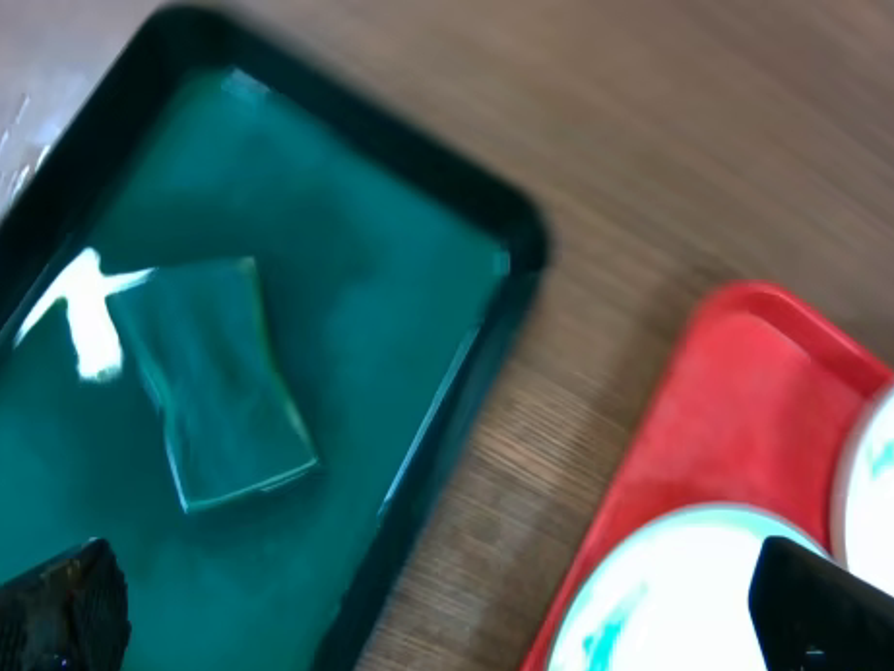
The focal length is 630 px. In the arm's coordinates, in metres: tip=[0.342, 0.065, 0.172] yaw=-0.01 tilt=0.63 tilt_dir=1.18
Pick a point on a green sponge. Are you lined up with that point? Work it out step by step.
Green sponge: at (222, 384)
Going straight down, the gripper lands at: (324, 478)
Error right in the image ≈ -0.042 m
Error up in the image ≈ 0.038 m
Image right, in the arm's axes = (cos(yaw), sin(yaw)) = (cos(-0.01), sin(-0.01)) = (1.000, -0.010)
Image up, in the arm's axes = (-sin(yaw), cos(yaw)) = (0.010, 1.000)
Move = error right · image right + error up · image up = -0.042 · (1.000, -0.010) + 0.038 · (0.010, 1.000) = (-0.042, 0.038) m
Goal = tip + move = (0.342, 0.065) + (-0.042, 0.038) = (0.300, 0.103) m
Distance to move = √((-0.042)² + 0.038²) = 0.057 m
Lined up (within 0.02 m)? 0.057 ≥ 0.02, so no
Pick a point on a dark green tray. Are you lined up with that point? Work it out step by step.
Dark green tray: at (400, 216)
Going straight down, the gripper lands at: (324, 478)
Error right in the image ≈ 0.031 m
Error up in the image ≈ 0.120 m
Image right, in the arm's axes = (cos(yaw), sin(yaw)) = (cos(-0.01), sin(-0.01)) = (1.000, -0.010)
Image up, in the arm's axes = (-sin(yaw), cos(yaw)) = (0.010, 1.000)
Move = error right · image right + error up · image up = 0.031 · (1.000, -0.010) + 0.120 · (0.010, 1.000) = (0.032, 0.120) m
Goal = tip + move = (0.342, 0.065) + (0.032, 0.120) = (0.374, 0.185) m
Distance to move = √(0.032² + 0.120²) = 0.124 m
Lined up (within 0.02 m)? 0.124 ≥ 0.02, so no
